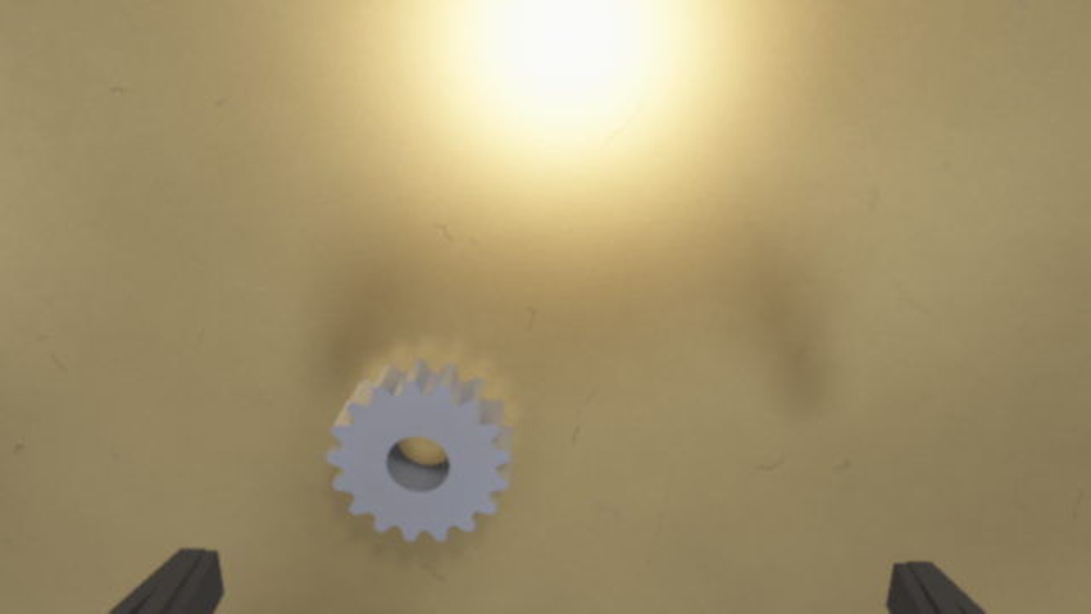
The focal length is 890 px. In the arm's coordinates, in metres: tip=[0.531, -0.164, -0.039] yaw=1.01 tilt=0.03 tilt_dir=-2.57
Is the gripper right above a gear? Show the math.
Gear: at (408, 480)
Going straight down, the gripper lands at: (560, 461)
Error right in the picture ≈ -0.024 m
Error up in the picture ≈ -0.001 m
Picture right, in the arm's axes = (cos(yaw), sin(yaw)) = (cos(1.01), sin(1.01)) = (0.532, 0.847)
Picture up, in the arm's axes = (-sin(yaw), cos(yaw)) = (-0.847, 0.532)
Move = error right × picture right + error up × picture up = -0.024 × (0.532, 0.847) + (-0.001) × (-0.847, 0.532) = (-0.012, -0.021) m
New position = tip + move = (0.531, -0.164) + (-0.012, -0.021) = (0.519, -0.185) m
Length of the move = √((-0.012)² + (-0.021)²) = 0.024 m
Lined up (within 0.02 m)? 0.024 ≥ 0.02, so no
